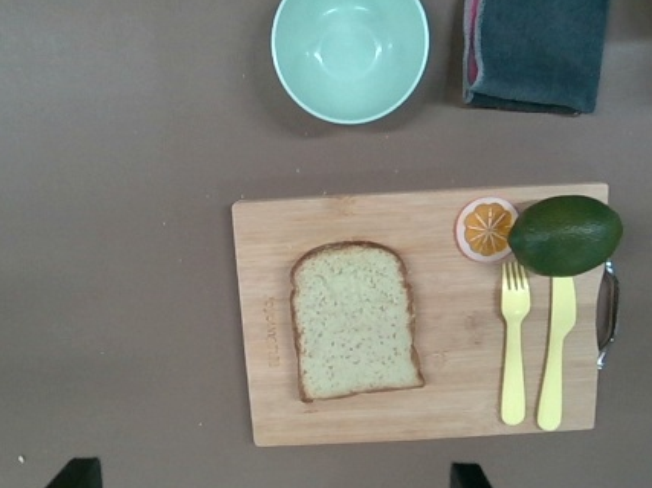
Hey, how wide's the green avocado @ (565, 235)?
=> 8.4 cm
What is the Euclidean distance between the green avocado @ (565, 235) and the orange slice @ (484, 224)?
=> 7.4 cm
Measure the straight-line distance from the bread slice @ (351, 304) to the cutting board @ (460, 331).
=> 10.4 cm
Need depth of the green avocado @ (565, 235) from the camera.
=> 46.1 cm
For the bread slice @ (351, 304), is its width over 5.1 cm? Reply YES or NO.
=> YES
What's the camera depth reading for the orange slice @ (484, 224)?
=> 51.5 cm
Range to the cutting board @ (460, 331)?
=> 54.3 cm
